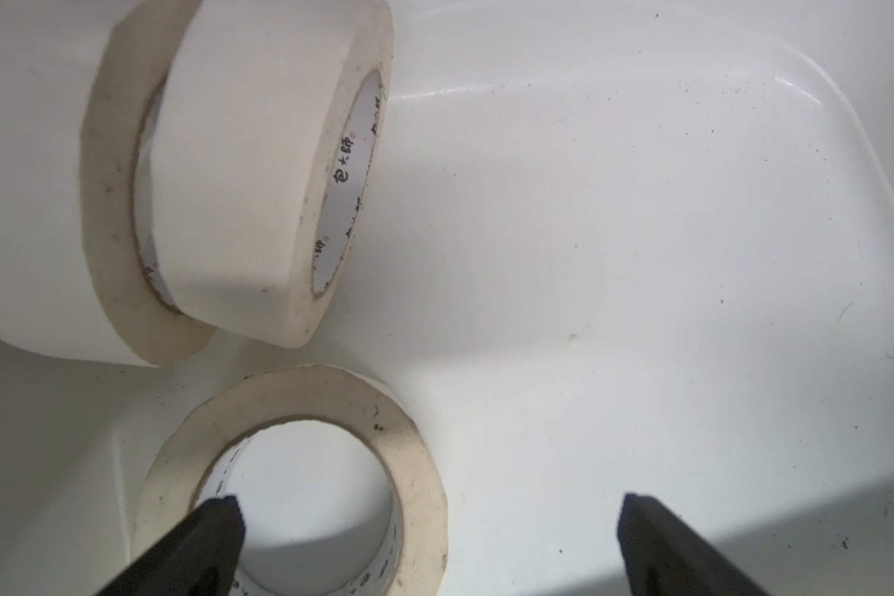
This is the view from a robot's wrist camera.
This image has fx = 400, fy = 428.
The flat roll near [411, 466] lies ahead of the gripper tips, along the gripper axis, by 2.1 in.
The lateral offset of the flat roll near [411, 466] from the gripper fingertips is 0.2 in left.
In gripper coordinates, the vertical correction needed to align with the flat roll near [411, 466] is 1.8 in down.
